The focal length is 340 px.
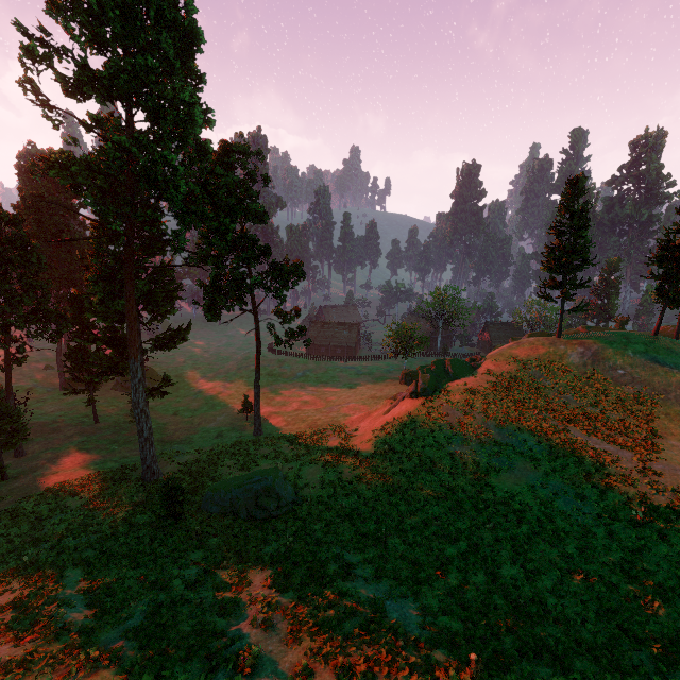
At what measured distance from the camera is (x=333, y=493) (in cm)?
2417

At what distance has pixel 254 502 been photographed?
22938 mm

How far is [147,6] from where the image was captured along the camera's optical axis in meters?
22.5

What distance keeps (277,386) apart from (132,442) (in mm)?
24761

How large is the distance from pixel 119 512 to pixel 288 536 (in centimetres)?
1279

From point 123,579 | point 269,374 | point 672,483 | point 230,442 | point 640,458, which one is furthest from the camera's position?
point 269,374

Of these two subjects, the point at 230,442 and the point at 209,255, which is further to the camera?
the point at 230,442

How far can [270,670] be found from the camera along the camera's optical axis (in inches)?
422

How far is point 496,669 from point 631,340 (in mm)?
35083

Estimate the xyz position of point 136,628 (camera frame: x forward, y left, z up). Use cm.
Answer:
(1273, 762, -1080)

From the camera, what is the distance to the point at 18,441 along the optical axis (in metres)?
28.4

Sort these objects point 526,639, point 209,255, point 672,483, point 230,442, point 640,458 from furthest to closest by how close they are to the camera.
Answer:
point 230,442, point 209,255, point 640,458, point 672,483, point 526,639

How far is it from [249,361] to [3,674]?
59.6 metres

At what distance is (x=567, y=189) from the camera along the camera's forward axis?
3419 cm

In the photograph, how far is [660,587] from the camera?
13.1 m

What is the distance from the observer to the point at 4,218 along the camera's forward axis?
2950 centimetres

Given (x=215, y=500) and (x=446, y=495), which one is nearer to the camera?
(x=446, y=495)

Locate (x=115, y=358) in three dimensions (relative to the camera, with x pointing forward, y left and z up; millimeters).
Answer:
(37344, 24682, -2042)

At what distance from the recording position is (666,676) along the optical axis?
10.4 metres

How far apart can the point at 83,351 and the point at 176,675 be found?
42291 millimetres

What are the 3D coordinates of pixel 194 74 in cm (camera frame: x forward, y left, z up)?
(2641, 1126, 2059)

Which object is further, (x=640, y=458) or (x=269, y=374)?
(x=269, y=374)

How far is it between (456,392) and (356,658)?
22.5 meters
